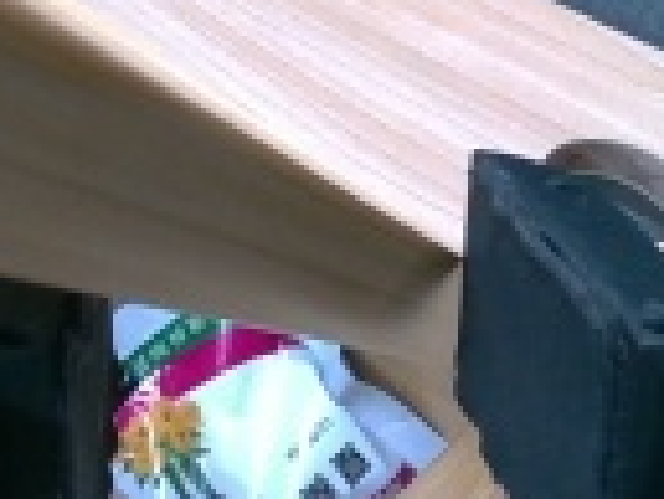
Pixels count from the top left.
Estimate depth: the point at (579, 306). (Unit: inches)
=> About 3.2 in from the camera.
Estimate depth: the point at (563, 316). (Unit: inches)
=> About 3.3 in from the camera.
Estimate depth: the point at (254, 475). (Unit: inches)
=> About 9.0 in from the camera.
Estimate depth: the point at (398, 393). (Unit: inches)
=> About 9.5 in from the camera.
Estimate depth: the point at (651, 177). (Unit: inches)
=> About 15.4 in from the camera.
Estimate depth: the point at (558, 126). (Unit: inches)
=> About 15.9 in from the camera.
